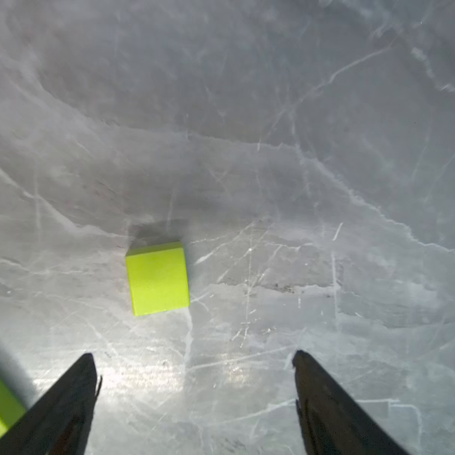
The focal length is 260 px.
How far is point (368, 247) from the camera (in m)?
0.17
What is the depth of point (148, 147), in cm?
13.9
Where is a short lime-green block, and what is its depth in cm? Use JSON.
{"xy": [157, 264], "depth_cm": 13.0}
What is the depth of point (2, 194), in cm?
13.1
